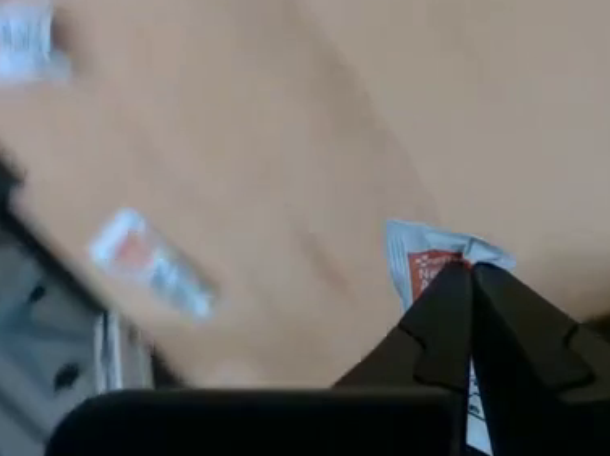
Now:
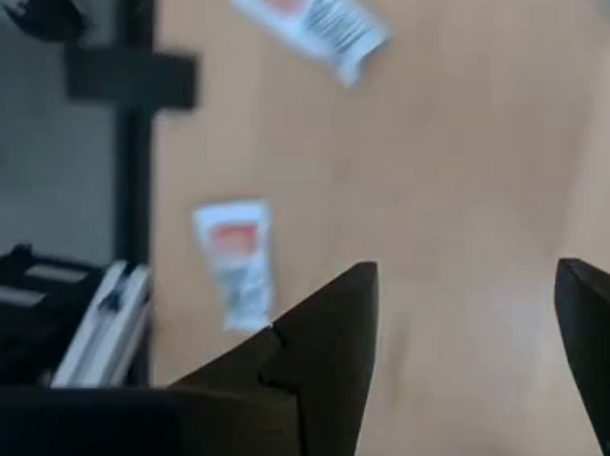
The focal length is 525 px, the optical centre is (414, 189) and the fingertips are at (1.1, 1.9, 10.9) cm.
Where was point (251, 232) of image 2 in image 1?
[136, 238]
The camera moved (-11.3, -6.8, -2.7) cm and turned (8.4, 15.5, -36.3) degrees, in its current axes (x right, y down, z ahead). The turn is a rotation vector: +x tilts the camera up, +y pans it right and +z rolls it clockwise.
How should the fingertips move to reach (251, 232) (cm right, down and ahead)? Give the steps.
Match in image 1: (136, 238)
Lens distortion: small
Corrected for the turn = (136, 238) rotated by (-8.4, -15.5, 36.3) degrees = (-66, 67)
Disparity in x = -66 - 251 = -317 px
Pixels from centre = -66 - 414 = -480 px
Depth = (focal length * move right - pixels from centre * move ahead) / disparity = (525 * (-11.3) - (-480) * (-2.7)) / (-317) = (-5932.5 - 1296) / (-317) = -7228.5 / (-317) = 22.8 cm
Right of the camera = (x - centre x) * depth / focal length = (251 - 414) * 22.8 / 525 = -7.1 cm
Down from the camera = (y - centre y) * depth / focal length = (232 - 189) * 22.8 / 525 = 1.9 cm
From the fingertips = (right, down, depth) - fingertips = (-7.1, 1.9, 22.8) - (1.1, 1.9, 10.9) = (-8.2, 0.0, 11.9) cm
Between the fingers? no
